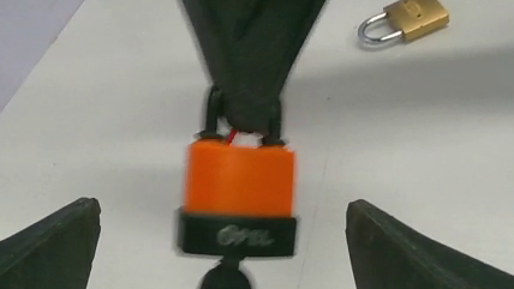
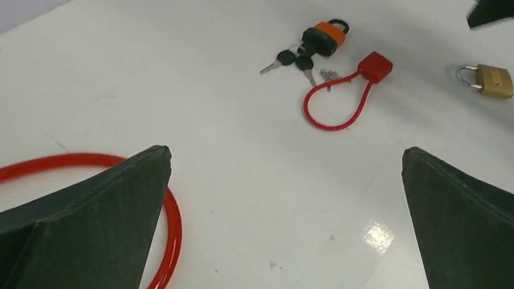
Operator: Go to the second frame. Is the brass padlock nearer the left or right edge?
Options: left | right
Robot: right
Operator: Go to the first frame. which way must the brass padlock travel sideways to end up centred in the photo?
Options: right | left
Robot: left
